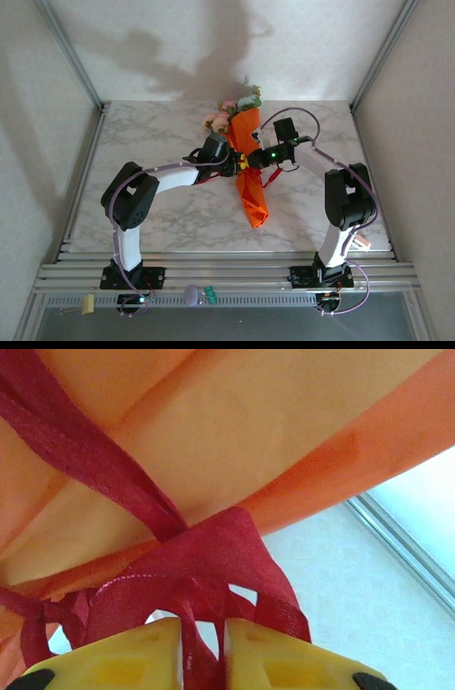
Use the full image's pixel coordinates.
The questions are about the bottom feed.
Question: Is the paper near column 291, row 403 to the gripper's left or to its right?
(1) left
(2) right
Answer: (2) right

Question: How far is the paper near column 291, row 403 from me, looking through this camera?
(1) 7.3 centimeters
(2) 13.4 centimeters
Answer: (1) 7.3 centimeters

